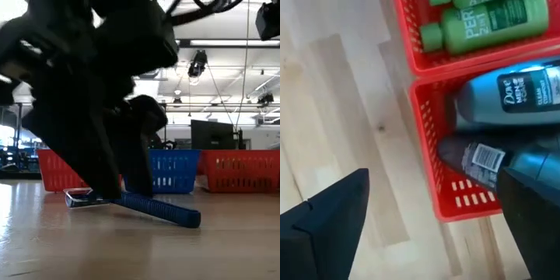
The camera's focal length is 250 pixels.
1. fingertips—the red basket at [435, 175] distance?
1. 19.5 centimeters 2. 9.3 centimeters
2.
